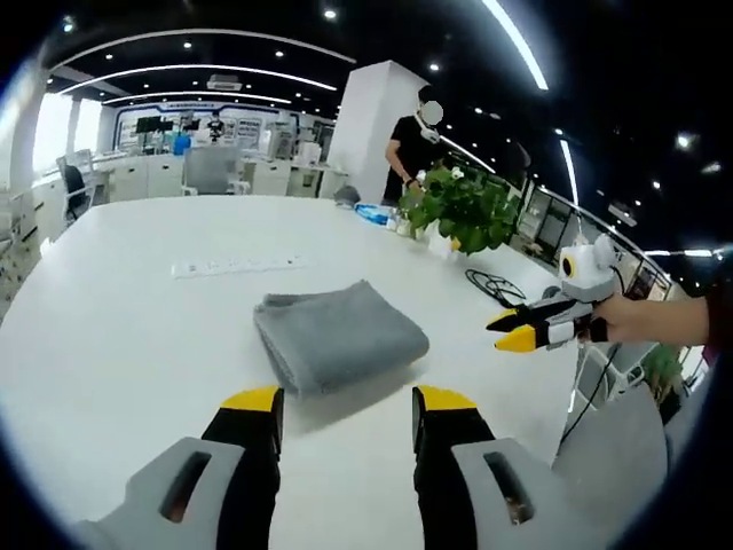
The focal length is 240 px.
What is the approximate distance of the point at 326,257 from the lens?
557 millimetres

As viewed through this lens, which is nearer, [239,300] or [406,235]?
[239,300]

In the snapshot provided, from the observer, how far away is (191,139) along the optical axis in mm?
2168

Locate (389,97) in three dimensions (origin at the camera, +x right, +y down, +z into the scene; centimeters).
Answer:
(43.9, -251.1, 265.8)

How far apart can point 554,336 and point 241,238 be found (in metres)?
0.622

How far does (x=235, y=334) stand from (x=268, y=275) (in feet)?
0.536

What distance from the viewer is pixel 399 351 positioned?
0.903 ft

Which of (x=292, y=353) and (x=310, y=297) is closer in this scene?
(x=292, y=353)

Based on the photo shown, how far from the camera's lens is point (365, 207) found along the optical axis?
103.6cm

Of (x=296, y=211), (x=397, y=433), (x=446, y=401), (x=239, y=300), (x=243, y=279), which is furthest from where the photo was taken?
(x=296, y=211)

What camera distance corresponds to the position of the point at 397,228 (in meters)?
0.877

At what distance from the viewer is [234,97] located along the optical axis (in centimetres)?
405.2

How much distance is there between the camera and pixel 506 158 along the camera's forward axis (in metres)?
1.508

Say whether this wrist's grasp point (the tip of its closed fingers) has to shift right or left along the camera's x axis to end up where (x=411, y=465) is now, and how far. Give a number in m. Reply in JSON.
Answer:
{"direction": "right", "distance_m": 0.057}

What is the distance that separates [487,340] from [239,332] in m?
0.436

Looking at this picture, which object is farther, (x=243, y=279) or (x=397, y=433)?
(x=243, y=279)

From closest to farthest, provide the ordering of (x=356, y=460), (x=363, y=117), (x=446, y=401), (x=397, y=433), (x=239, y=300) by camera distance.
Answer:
1. (x=446, y=401)
2. (x=356, y=460)
3. (x=397, y=433)
4. (x=239, y=300)
5. (x=363, y=117)

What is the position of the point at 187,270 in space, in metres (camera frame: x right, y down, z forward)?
(-0.312, -0.016, 0.365)

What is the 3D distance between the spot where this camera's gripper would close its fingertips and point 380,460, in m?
0.146

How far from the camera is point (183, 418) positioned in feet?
0.534

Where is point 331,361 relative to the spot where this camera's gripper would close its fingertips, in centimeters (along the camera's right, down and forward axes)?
(-2.4, 3.0, 10.5)

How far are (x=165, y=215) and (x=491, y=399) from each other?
0.894 meters

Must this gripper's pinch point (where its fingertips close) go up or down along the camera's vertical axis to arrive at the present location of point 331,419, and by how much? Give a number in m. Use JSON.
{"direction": "down", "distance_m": 0.096}

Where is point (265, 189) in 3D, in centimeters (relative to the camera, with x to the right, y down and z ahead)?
(-102.1, -98.7, 240.6)

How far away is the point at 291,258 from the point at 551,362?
25.31 inches

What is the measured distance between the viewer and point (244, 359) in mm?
258

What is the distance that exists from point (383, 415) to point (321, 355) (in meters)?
0.101
